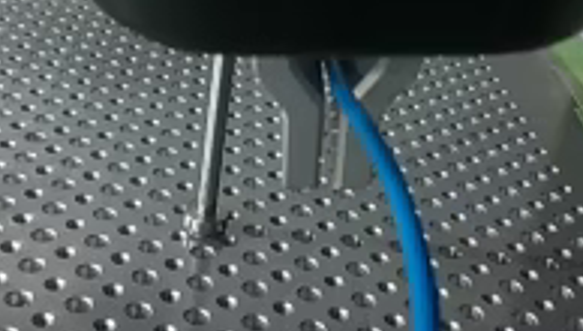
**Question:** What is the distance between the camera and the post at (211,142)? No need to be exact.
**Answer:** 34cm

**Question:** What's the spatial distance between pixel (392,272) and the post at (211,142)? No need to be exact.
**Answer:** 9cm

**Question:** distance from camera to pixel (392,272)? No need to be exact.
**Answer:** 35cm

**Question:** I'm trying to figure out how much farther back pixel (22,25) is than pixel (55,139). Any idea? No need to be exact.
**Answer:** 12cm

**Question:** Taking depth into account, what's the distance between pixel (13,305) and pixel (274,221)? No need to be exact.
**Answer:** 12cm

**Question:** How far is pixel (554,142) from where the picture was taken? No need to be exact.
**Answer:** 49cm

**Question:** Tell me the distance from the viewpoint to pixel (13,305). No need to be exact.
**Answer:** 31cm

